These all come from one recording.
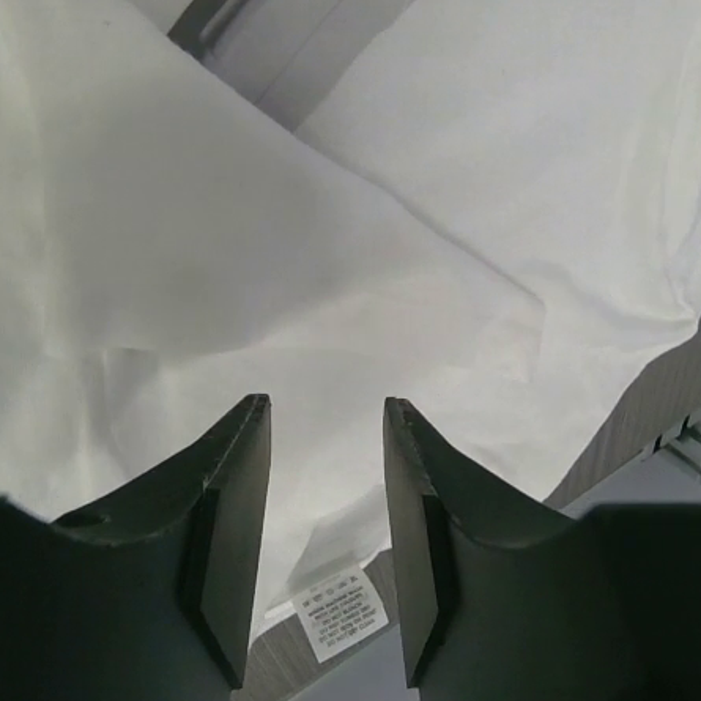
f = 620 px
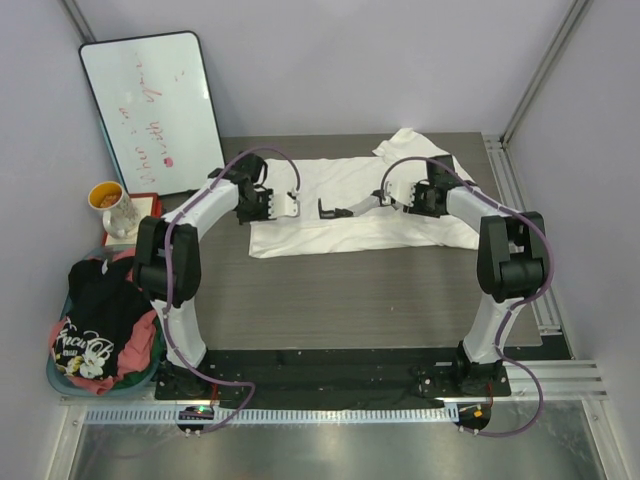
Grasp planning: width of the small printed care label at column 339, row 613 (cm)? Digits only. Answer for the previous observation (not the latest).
2.9
